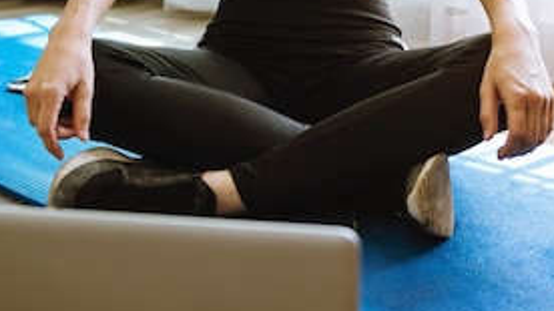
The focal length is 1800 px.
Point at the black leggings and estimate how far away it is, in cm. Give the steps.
Location: (294, 97)
Edge pixels: (97, 97), (474, 93)
Span in pixels = √((474 - 97)² + (97 - 93)²) = 377 px
True span ≈ 53.7 cm
Distance from the camera = focal length · true span / span in pixels = 1800 · 53.7 / 377 = 256.4 cm
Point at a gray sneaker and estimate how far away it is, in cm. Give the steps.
Location: (127, 185)
Edge pixels: (55, 177), (211, 195)
Span in pixels = √((211 - 55)² + (195 - 177)²) = 157 px
True span ≈ 21.6 cm
Distance from the camera = focal length · true span / span in pixels = 1800 · 21.6 / 157 = 247.6 cm
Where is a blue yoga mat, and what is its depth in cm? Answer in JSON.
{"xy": [488, 297], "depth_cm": 241.9}
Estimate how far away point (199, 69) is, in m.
2.66
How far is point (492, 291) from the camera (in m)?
2.44
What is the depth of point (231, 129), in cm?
252.7
